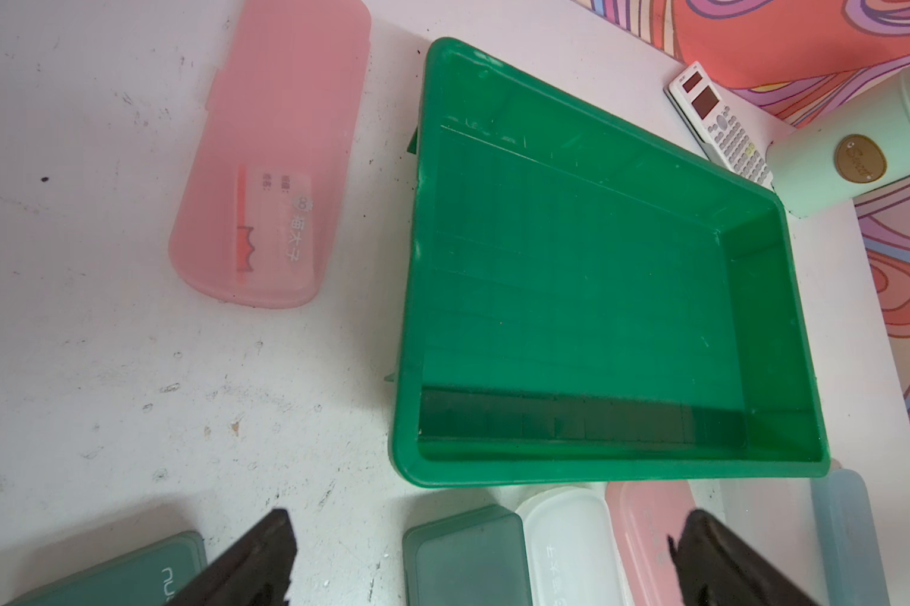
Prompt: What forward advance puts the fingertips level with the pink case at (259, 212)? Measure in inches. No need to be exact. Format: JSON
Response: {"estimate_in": 6}

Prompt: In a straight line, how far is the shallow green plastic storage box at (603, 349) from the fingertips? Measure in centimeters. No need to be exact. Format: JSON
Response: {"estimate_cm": 25}

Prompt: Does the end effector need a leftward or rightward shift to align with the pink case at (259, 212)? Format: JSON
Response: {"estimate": "left"}

